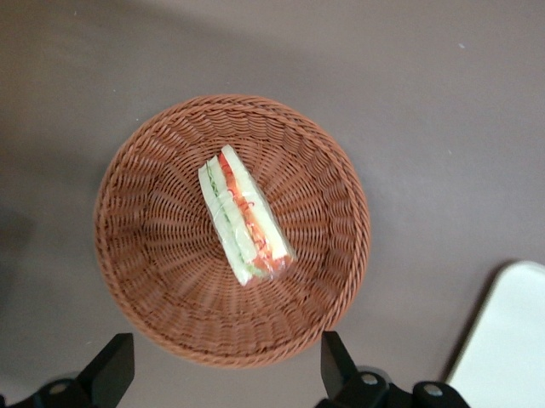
Estimate the distance between the camera and the sandwich. Answer: About 29.4 cm
Check whether the width of the basket is under 50 cm. Write 1 for yes and 0 for no. Answer: 1
Next, the distance between the sandwich at column 243, row 217 and the basket at column 153, row 255. Answer: About 16.4 cm
Please report the distance between the lens and the basket. Answer: About 39.8 cm
